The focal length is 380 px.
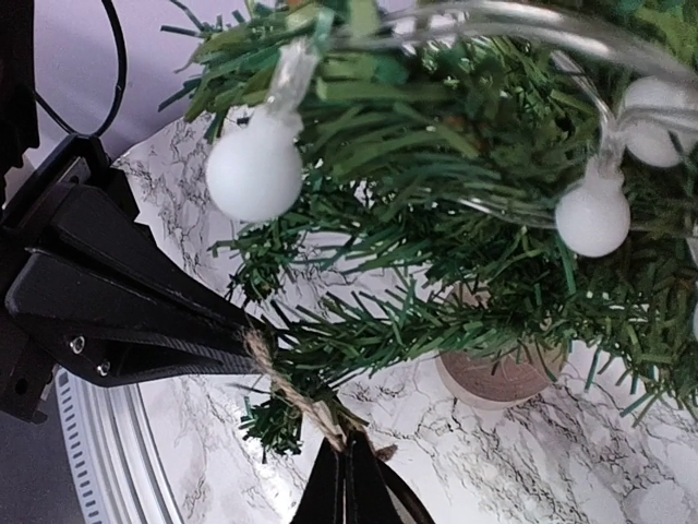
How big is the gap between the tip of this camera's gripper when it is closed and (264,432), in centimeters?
2.3

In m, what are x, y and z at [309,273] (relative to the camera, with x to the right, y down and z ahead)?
(-0.027, 0.013, 0.337)

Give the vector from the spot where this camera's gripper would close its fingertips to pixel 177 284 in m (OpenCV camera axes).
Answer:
(-0.047, -0.045, 0.006)

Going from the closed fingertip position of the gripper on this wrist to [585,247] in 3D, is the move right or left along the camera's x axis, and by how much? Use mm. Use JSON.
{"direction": "right", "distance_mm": 45}

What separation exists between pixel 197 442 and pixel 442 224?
28.5cm

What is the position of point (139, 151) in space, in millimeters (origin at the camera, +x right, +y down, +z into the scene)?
(-308, -166, 506)

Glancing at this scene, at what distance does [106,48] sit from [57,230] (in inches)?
19.69

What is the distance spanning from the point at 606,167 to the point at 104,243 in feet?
0.399

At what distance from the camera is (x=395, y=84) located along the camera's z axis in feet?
0.159

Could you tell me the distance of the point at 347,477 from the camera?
7.4 cm

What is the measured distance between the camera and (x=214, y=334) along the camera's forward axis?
99 mm

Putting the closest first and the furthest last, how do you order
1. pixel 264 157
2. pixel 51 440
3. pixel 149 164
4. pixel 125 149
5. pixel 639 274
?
pixel 264 157 < pixel 639 274 < pixel 51 440 < pixel 149 164 < pixel 125 149

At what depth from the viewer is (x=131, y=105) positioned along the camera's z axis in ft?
1.636

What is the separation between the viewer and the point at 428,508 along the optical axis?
0.223m

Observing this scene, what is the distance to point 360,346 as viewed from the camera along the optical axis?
0.116m

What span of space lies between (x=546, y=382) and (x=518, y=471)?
0.076 meters

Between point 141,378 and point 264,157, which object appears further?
point 141,378

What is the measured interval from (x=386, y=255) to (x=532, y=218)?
0.048 meters

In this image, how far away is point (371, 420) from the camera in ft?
0.866

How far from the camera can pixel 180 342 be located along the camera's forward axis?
9.5 cm

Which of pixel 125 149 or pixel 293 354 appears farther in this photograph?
pixel 125 149

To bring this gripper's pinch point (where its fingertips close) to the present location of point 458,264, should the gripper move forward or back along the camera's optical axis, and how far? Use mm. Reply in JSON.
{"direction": "forward", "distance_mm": 19}

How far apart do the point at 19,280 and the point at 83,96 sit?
1.756ft

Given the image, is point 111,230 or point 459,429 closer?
point 111,230

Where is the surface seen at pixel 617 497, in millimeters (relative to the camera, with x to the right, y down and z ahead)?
(207, 177, 187)

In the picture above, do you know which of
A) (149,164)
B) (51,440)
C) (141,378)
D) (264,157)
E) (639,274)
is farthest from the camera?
(149,164)

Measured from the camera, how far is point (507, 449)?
0.755 feet
